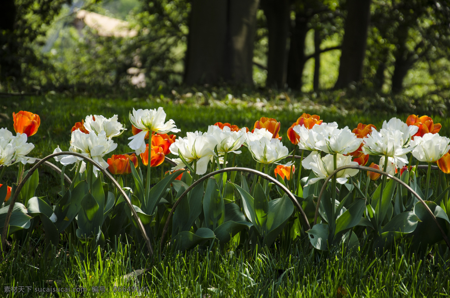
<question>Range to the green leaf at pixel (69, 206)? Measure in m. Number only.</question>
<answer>1.58</answer>
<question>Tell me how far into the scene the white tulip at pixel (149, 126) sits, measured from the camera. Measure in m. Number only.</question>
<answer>1.53</answer>
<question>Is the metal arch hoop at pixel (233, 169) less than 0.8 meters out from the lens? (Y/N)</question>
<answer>N</answer>
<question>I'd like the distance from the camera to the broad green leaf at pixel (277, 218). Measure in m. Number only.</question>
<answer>1.56</answer>
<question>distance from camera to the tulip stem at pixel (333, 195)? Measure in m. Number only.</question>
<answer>1.51</answer>
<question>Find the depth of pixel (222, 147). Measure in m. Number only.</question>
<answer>1.57</answer>
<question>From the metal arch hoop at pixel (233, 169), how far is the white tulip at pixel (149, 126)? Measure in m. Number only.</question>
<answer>0.30</answer>
